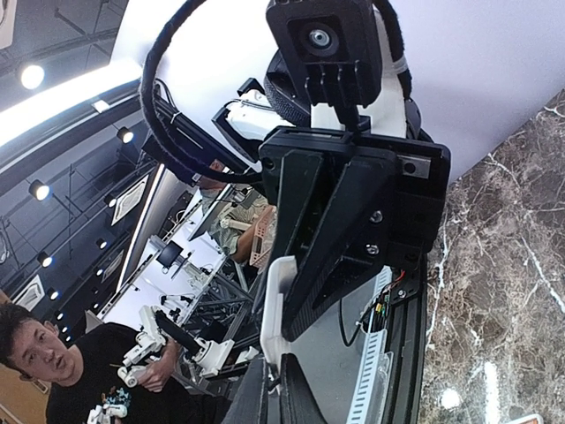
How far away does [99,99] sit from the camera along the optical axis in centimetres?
58.5

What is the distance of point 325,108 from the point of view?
0.16m

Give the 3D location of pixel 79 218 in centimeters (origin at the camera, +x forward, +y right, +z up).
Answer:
(390.3, -290.8, -8.7)

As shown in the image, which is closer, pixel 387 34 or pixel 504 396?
pixel 387 34

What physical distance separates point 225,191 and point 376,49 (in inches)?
37.01

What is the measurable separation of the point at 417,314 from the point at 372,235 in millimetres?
371

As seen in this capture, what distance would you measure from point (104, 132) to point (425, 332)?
4.10m

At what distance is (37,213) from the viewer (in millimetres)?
2978

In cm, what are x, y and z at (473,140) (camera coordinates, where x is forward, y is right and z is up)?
(53.0, 42.0, 15.3)

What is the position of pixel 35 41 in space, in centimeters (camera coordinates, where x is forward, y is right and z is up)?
(167.3, -195.9, 140.3)

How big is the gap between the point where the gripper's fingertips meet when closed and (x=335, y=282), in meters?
0.05

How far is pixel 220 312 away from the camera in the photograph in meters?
3.43

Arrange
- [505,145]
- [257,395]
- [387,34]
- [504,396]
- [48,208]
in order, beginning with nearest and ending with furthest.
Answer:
[257,395] < [387,34] < [504,396] < [505,145] < [48,208]

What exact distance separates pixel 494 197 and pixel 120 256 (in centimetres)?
556.4

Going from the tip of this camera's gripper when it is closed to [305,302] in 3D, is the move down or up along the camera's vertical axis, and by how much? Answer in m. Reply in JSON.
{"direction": "up", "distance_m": 0.019}

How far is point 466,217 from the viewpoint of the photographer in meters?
0.47

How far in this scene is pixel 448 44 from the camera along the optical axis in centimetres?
45.7

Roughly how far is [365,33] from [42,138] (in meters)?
0.62

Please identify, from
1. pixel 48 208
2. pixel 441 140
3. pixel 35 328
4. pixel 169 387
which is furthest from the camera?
pixel 48 208

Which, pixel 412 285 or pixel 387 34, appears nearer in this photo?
pixel 387 34

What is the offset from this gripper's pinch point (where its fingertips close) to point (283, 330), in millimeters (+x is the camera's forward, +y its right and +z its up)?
(9, 3, 10)

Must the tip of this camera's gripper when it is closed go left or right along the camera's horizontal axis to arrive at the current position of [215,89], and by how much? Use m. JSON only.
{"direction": "left", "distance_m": 0.145}

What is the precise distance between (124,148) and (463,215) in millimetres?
4624

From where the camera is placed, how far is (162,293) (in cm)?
337.3

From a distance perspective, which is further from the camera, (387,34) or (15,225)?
(15,225)

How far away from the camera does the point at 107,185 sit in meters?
4.27

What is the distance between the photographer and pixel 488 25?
40.3cm
